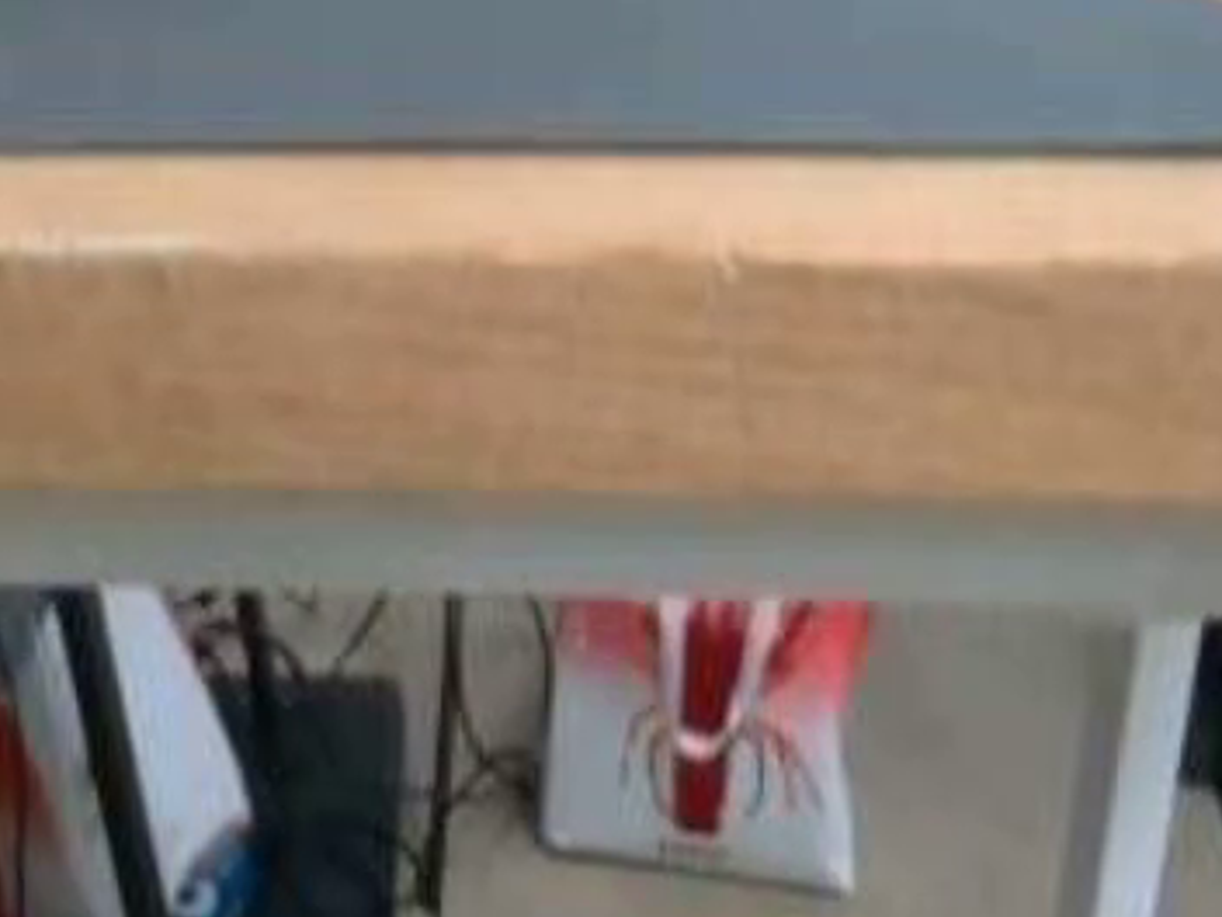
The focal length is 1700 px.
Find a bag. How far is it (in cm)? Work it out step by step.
Position in the image: (699, 710)
Edges: (551, 727), (842, 748)
Apparent size = √((842 − 551)² + (748 − 727)²) = 292 px
Real size ≈ 25.7 cm
Depth = focal length × real size ÷ apparent size = 1700 × 25.7 ÷ 292 = 149.6 cm
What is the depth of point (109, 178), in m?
0.19
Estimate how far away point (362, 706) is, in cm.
163.1
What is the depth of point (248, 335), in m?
0.17
